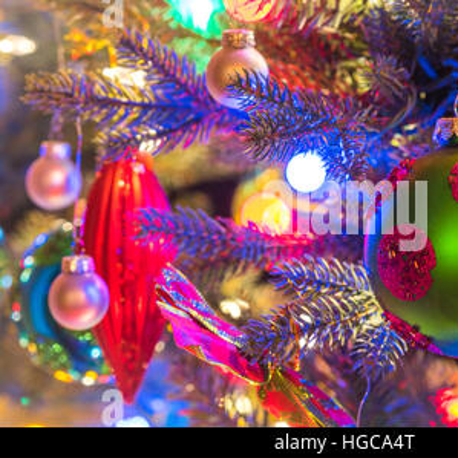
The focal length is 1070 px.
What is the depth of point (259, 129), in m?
0.368
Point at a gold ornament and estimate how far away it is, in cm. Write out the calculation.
Location: (233, 65)
Edge pixels: (216, 100), (250, 31)
Apparent size = sqrt((250 - 216)^2 + (100 - 31)^2) = 77 px
Physical size: about 2.9 cm
Distance from the camera = focal length * physical size / apparent size = 1070 * 2.9 / 77 = 40.3 cm
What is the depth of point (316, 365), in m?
0.504
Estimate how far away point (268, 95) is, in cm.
37.5
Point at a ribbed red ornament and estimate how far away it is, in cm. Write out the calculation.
Location: (126, 267)
Edge pixels: (123, 160), (129, 402)
Apparent size = sqrt((129 - 123)^2 + (402 - 160)^2) = 242 px
Physical size: about 10.7 cm
Distance from the camera = focal length * physical size / apparent size = 1070 * 10.7 / 242 = 47.3 cm
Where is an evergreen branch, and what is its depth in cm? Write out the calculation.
Location: (134, 103)
Edge pixels: (26, 88), (238, 118)
Apparent size = sqrt((238 - 26)^2 + (118 - 88)^2) = 214 px
Physical size: about 8.6 cm
Distance from the camera = focal length * physical size / apparent size = 1070 * 8.6 / 214 = 43.0 cm
